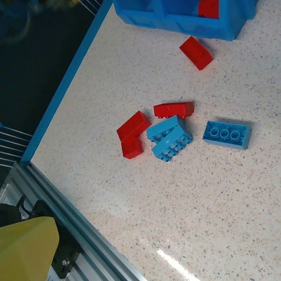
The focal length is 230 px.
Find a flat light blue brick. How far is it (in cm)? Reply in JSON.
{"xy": [227, 134], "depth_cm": 33.9}
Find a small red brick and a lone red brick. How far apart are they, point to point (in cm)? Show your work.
Small red brick: at (173, 109), depth ~ 38.7 cm
Lone red brick: at (195, 52), depth ~ 41.1 cm
Difference across the image ~ 11.4 cm
Depth difference = 41.1 - 38.7 = 2.4 cm
Straight-line distance = sqrt(difference across the image**2 + depth difference**2) = sqrt(11.4**2 + 2.4**2) = 11.6 cm
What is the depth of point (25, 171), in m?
0.65
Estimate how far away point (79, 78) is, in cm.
64.2
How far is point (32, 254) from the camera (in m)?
0.08
